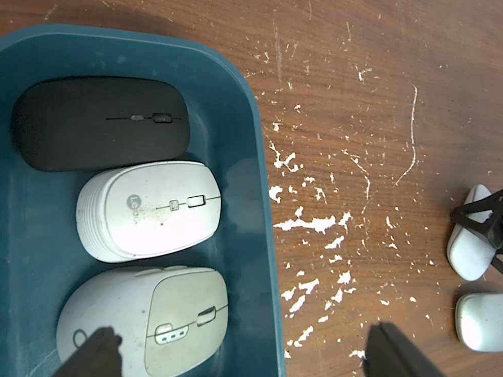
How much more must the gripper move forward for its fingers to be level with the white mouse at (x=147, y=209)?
11.3 cm.
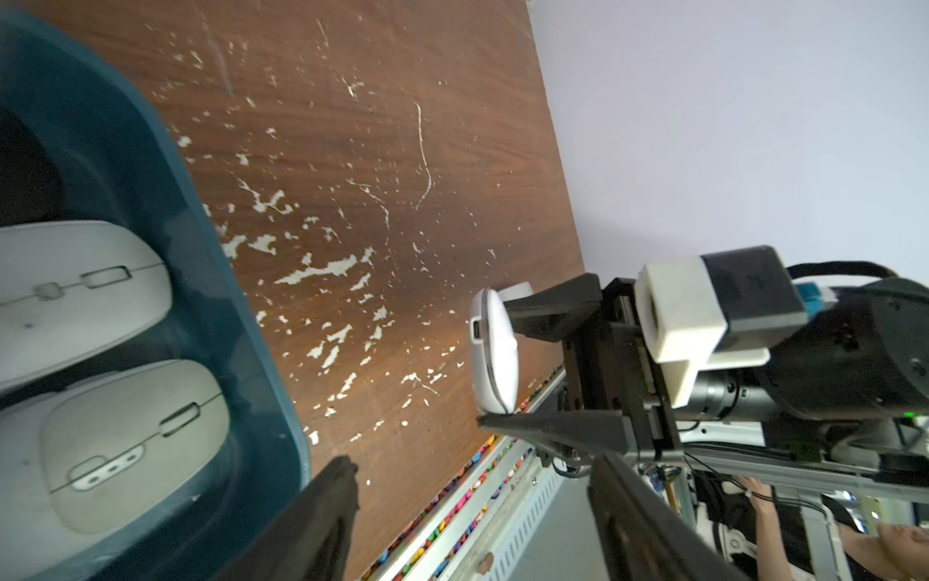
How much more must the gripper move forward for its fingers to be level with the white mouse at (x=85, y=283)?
6.5 cm.
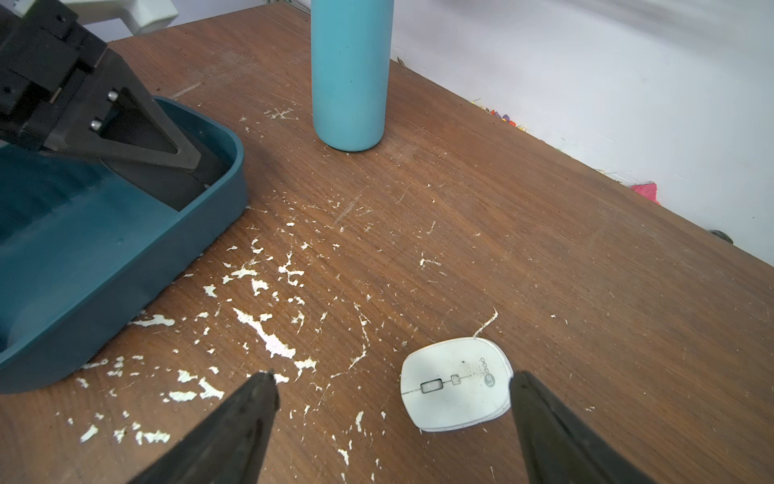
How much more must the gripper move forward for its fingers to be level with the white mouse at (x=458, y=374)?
8.7 cm.
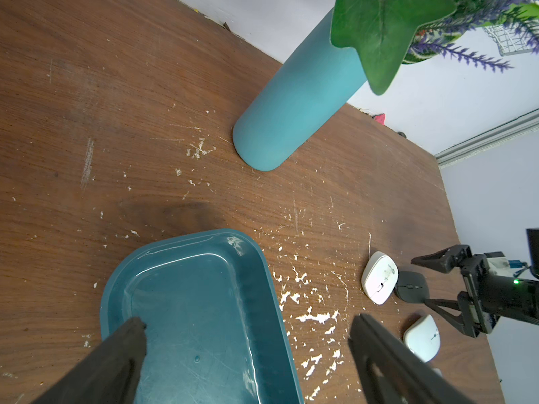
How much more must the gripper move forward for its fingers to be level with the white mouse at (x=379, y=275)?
24.5 cm.
